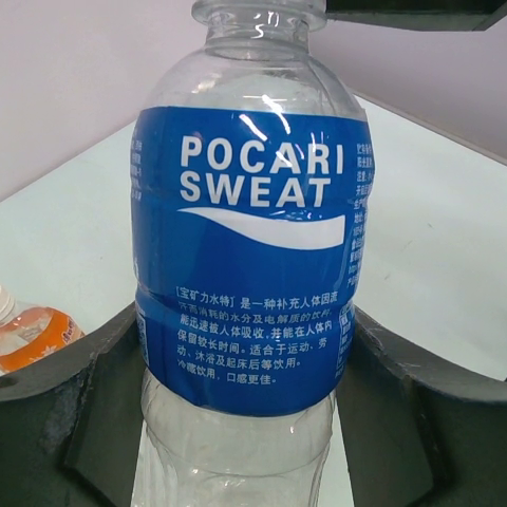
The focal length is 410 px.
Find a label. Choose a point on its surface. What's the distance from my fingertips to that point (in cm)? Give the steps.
Where the fingertips would meet: at (243, 305), depth ≈ 14.9 cm
Label: at (250, 200), depth ≈ 8.5 cm
Forward = object depth - fingertip depth = 8.5 - 14.9 = -6.4 cm
Right of the fingertips ≈ 0.2 cm
Down from the fingertips ≈ -2.9 cm
Straight-line distance = √(forward² + right² + down²) = √((-6.4)² + 0.2² + (-2.9)²) = 7.0 cm
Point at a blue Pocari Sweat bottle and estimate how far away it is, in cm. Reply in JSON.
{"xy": [252, 164], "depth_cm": 8.3}
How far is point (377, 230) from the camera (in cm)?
55.5
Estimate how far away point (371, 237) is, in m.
0.550
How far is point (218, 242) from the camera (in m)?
0.088
